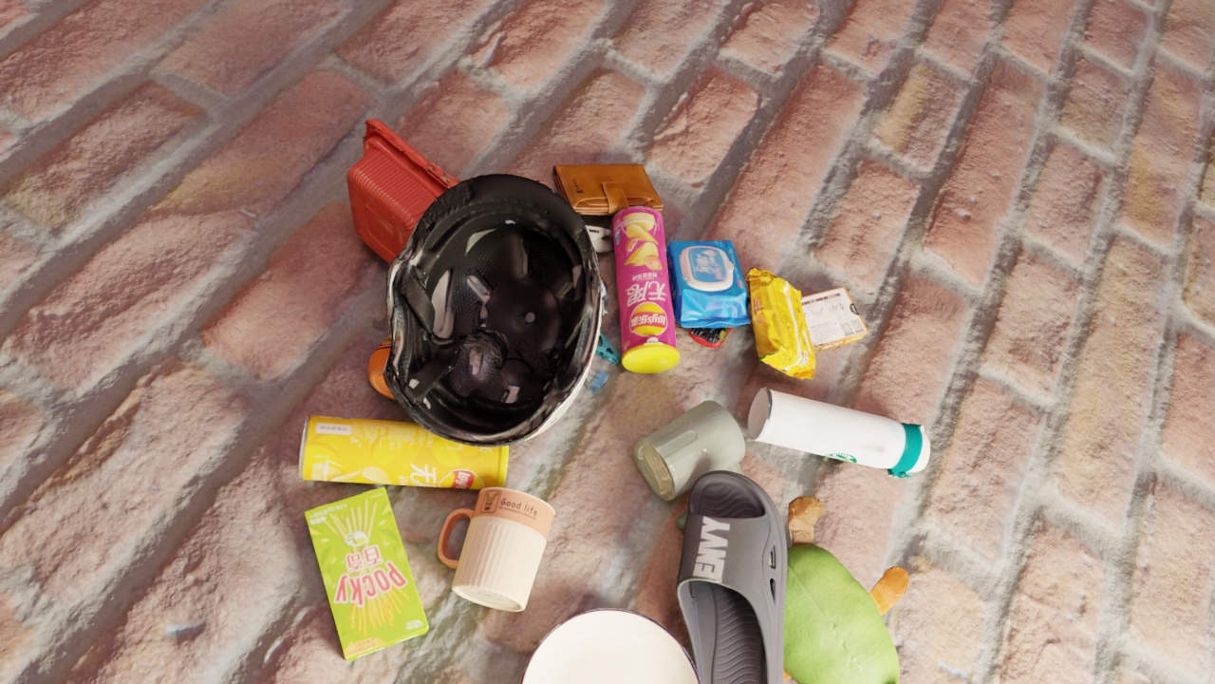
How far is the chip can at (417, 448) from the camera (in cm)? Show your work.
Edge pixels: (300, 447), (508, 460)
Real size across the view ≈ 22.3 cm
Size in the image = √((508 − 300)² + (460 − 447)²) = 208 px
Focal length ≈ 870 px
Distance from the camera = focal length × real size / size in the image = 870 × 22.3 / 208 = 93.3 cm
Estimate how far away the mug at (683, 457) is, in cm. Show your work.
Edge pixels: (642, 477), (741, 428)
Real size across the view ≈ 12.8 cm
Size in the image = √((741 − 642)² + (477 − 428)²) = 110 px
Distance from the camera = focal length × real size / size in the image = 870 × 12.8 / 110 = 101.2 cm
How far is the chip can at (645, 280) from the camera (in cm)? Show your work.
Edge pixels: (639, 206), (651, 374)
Real size across the view ≈ 21.5 cm
Size in the image = √((651 − 639)² + (374 − 206)²) = 168 px
Distance from the camera = focal length × real size / size in the image = 870 × 21.5 / 168 = 111.3 cm
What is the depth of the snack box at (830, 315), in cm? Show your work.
Edge pixels: (827, 291), (842, 346)
Real size across the view ≈ 7.7 cm
Size in the image = √((842 − 827)² + (346 − 291)²) = 57 px
Distance from the camera = focal length × real size / size in the image = 870 × 7.7 / 57 = 117.5 cm
